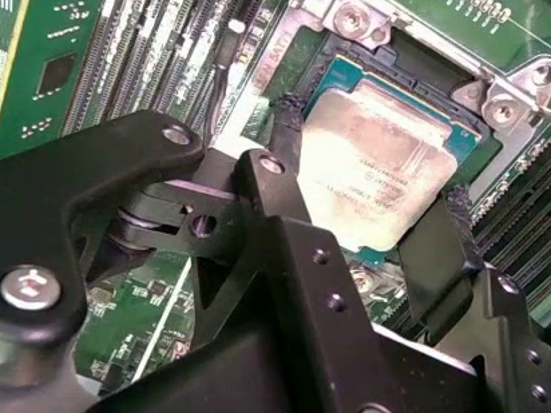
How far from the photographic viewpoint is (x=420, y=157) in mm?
139

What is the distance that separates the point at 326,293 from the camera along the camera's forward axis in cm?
7.8

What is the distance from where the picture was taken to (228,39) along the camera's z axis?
136mm

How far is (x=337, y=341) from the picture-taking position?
7.1 centimetres

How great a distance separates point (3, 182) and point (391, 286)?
0.421ft

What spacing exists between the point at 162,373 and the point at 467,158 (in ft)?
0.369

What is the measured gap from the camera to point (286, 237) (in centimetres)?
8.5

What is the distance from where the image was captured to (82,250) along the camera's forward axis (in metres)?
0.087

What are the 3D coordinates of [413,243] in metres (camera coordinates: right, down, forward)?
(0.040, 0.011, 0.149)

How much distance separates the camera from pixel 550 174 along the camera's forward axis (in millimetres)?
147

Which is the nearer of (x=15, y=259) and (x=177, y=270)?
(x=15, y=259)

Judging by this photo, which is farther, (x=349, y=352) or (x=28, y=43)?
(x=28, y=43)

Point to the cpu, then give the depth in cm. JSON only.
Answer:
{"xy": [384, 153], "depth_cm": 13.9}

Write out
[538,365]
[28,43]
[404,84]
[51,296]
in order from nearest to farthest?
[51,296] → [538,365] → [28,43] → [404,84]

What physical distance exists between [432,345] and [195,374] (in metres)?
0.073

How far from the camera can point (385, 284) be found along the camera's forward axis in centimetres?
17.4

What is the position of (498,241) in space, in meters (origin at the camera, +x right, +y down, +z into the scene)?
(0.070, 0.011, 0.163)

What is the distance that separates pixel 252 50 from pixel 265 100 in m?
0.014
